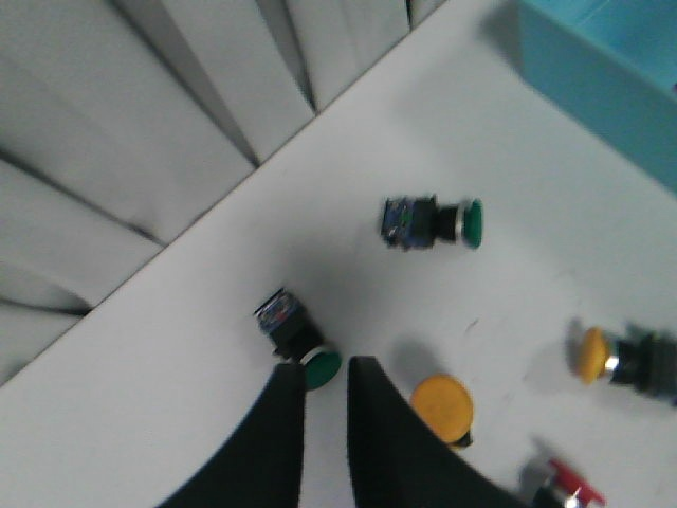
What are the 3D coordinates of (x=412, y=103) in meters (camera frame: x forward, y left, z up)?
(0.497, -0.070, 0.122)

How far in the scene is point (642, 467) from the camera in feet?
1.129

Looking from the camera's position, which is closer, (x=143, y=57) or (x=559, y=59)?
(x=143, y=57)

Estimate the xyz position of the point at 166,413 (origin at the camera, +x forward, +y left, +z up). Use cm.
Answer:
(45.3, 15.0, -15.8)

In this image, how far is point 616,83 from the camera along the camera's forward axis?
0.359 metres

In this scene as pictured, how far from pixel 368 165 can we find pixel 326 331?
0.523 ft

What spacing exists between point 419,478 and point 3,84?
0.322 m

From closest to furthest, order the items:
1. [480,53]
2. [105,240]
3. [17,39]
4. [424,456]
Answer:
[424,456] < [17,39] < [105,240] < [480,53]

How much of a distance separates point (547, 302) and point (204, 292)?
29.8 centimetres

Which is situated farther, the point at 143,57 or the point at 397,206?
the point at 397,206

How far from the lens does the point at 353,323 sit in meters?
0.435

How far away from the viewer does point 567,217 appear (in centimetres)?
41.8

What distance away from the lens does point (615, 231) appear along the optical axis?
404 mm

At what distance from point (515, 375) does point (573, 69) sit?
0.758 ft

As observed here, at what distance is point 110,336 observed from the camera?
19.59 inches

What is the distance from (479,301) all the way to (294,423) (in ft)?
1.153

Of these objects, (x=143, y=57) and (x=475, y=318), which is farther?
(x=475, y=318)

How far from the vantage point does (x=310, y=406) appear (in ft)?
1.376

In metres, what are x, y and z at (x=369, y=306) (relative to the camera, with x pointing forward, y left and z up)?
(0.436, -0.026, -0.064)

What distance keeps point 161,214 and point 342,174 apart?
6.73 inches

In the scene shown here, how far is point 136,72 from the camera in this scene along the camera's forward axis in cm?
33.7

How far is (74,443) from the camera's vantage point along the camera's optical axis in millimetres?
466

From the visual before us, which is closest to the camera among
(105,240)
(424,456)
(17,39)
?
(424,456)
